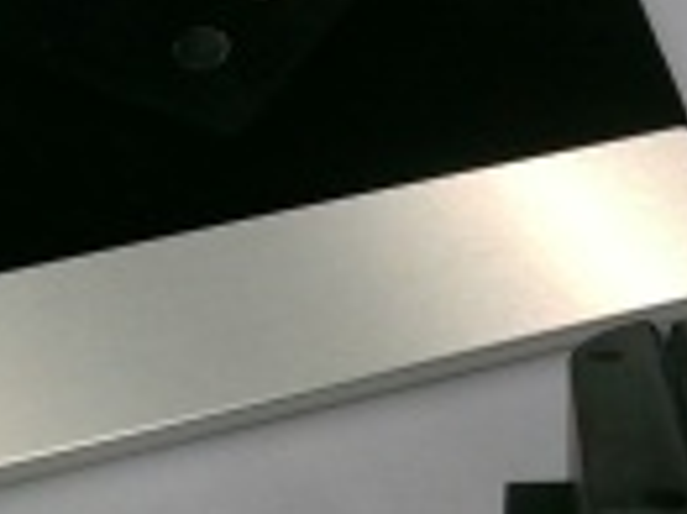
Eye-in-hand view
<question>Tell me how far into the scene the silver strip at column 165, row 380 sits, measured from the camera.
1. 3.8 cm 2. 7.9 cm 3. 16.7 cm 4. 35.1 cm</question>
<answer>3</answer>
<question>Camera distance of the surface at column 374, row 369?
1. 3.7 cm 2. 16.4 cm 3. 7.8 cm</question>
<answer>2</answer>
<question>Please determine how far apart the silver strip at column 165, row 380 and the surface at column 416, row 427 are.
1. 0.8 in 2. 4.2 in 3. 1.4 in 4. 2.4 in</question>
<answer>3</answer>
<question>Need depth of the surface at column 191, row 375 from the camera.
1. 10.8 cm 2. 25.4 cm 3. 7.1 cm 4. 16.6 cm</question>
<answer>4</answer>
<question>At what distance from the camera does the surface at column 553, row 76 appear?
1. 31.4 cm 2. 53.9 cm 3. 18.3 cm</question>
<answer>3</answer>
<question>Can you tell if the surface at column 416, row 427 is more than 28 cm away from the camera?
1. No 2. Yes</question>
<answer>1</answer>
